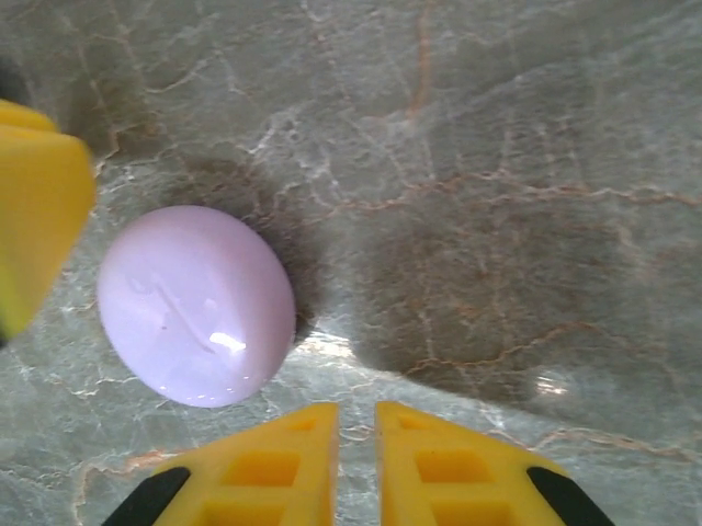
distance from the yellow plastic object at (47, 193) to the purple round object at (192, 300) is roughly 1.3 inches
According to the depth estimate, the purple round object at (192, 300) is 3.6 inches from the camera.
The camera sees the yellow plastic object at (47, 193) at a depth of 3.2 inches.
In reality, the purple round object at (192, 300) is 1.9 inches wide.
